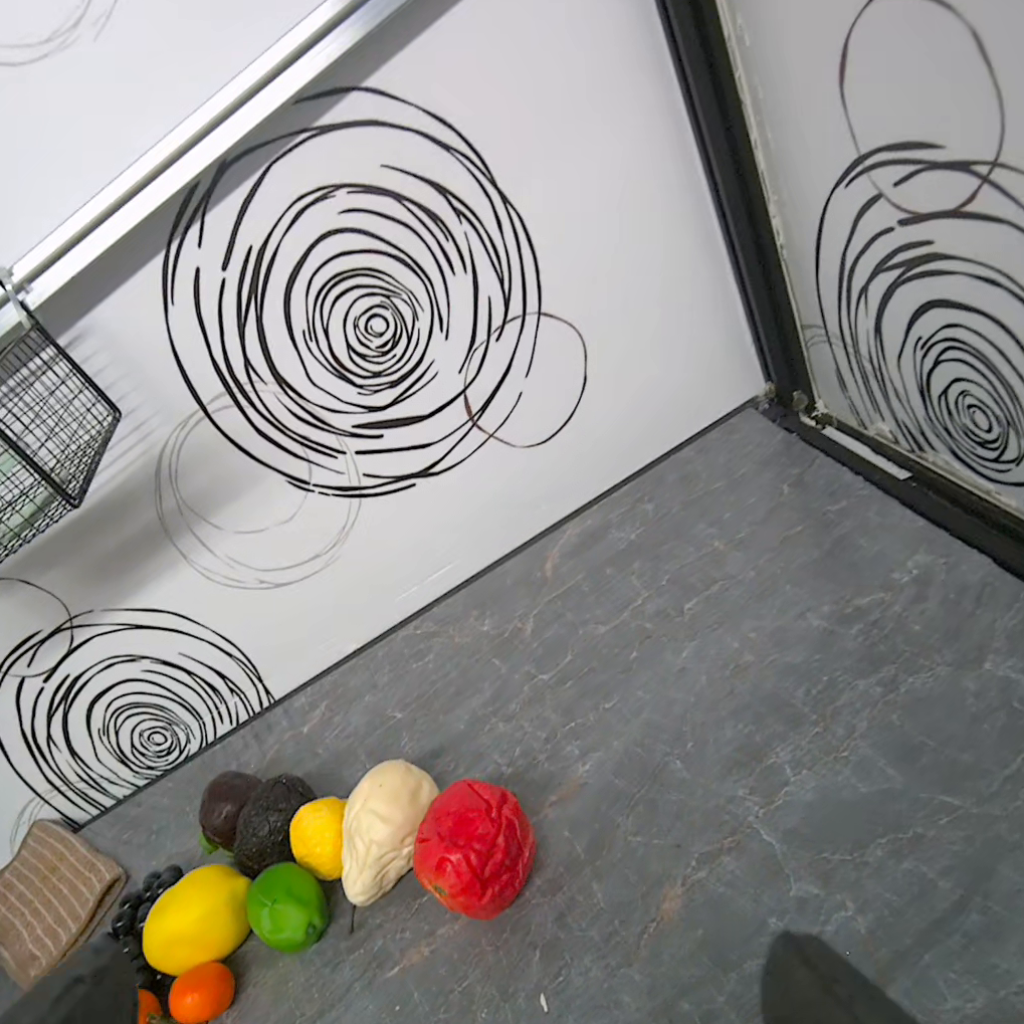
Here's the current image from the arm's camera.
[INFO] estimated width of the green lime near column 283, row 897: 5.9 cm
[INFO] the lemon near column 318, row 822 → the cloth near column 49, row 897 length: 39.9 cm
[INFO] real distance the green lime near column 283, row 897 to the beige fruit near column 391, row 797: 10.1 cm
[INFO] closer to viewer the cloth near column 49, row 897 vs the beige fruit near column 391, row 797: The beige fruit
